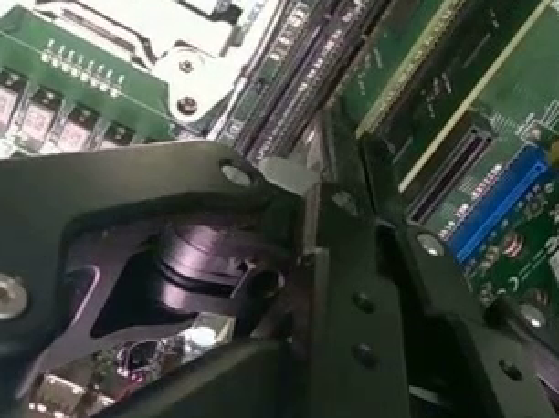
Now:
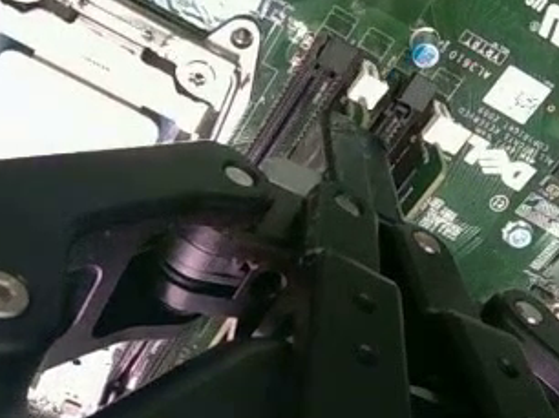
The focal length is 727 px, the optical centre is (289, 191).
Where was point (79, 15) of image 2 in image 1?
out of view
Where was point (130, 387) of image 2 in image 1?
hidden
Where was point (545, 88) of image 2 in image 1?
out of view
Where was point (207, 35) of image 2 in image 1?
out of view
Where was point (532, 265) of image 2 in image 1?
out of view
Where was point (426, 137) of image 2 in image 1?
out of view
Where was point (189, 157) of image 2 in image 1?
on the gripper
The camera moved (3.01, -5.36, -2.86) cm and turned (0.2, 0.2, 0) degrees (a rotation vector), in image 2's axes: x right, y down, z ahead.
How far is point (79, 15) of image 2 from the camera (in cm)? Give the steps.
Match in image 1: out of view, so can't triangulate
Estimated depth ≈ 17.1 cm
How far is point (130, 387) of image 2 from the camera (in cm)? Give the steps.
Match in image 1: hidden, so can't triangulate
Estimated depth ≈ 23.6 cm
